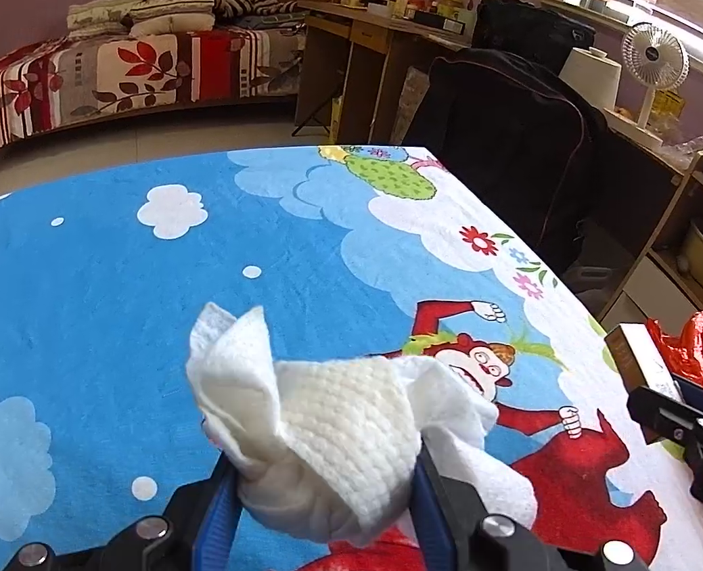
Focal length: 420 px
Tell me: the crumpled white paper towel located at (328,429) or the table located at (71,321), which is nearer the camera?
crumpled white paper towel
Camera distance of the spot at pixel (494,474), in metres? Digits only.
0.109
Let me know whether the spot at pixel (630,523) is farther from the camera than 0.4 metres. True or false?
False
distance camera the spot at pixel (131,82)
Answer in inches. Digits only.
64.8
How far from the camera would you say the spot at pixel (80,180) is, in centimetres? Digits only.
34.8
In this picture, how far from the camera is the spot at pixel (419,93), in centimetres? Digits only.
126.6
